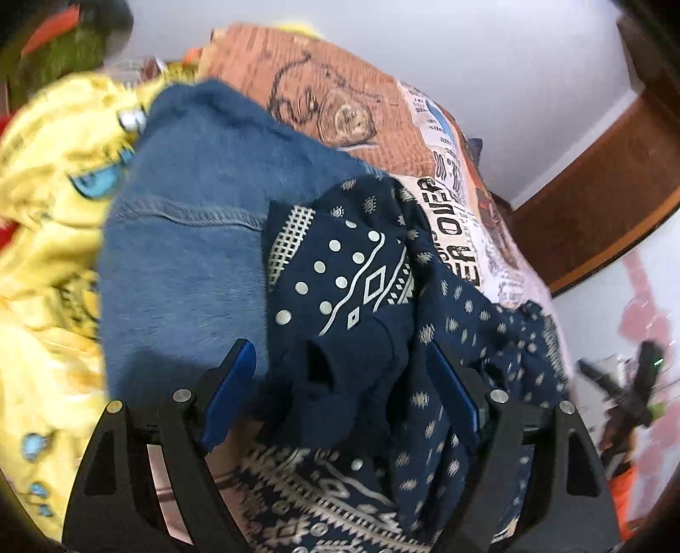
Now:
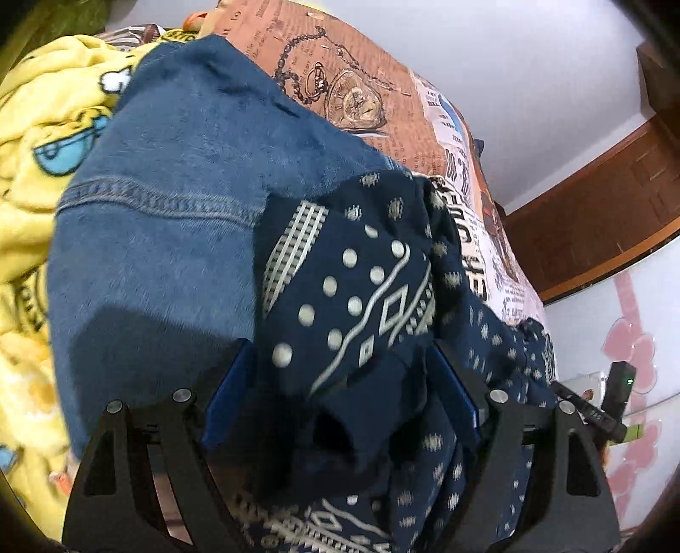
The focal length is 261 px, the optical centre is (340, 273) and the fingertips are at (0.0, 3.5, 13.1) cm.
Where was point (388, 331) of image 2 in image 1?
[371, 302]
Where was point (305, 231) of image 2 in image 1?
[298, 227]
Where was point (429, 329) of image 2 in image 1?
[409, 301]
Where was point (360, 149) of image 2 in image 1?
[345, 161]
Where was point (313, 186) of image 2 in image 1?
[306, 196]
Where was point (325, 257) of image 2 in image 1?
[314, 246]
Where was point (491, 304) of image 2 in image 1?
[484, 288]
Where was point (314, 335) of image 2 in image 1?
[308, 304]
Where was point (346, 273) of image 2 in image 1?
[332, 258]
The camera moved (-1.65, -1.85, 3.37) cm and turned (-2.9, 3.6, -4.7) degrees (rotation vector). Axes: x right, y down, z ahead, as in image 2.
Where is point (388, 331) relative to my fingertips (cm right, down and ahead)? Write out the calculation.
In image 1: (371, 302)
Lens distortion: small
Without the rotation = (371, 302) rotated by (2.9, -3.6, 4.7) degrees = (352, 290)
Parallax in y = 290 - 331 = -41 px
Pixels from centre = 290 - 273 = 17 px
Depth = (focal length * move down - pixels from centre * move ahead) / parallax = (261 * (-1.85) - 17 * 3.37) / (-41) = (-482.85 - 57.29) / (-41) = -540.14 / (-41) = 13.2 cm
Right of the camera = (x - centre x) * depth / focal length = (388 - 340) * 13.2 / 261 = 2.4 cm
Down from the camera = (y - centre y) * depth / focal length = (331 - 273) * 13.2 / 261 = 2.9 cm
From the fingertips = (right, down, depth) - fingertips = (2.4, 2.9, 13.2) - (0.0, 3.5, 13.1) = (2.4, -0.6, 0.1) cm
Between the fingers? maybe
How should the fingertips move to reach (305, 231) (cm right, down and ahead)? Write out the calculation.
In image 1: (298, 227)
Lens distortion: too large to triangulate
Depth by eye ≈ 11.9 cm
Right of the camera = (x - centre x) * depth / focal length = (305 - 340) * 11.9 / 261 = -1.6 cm
Down from the camera = (y - centre y) * depth / focal length = (231 - 273) * 11.9 / 261 = -1.9 cm
From the fingertips = (right, down, depth) - fingertips = (-1.6, -1.9, 11.9) - (0.0, 3.5, 13.1) = (-1.6, -5.4, -1.2) cm
Between the fingers? no
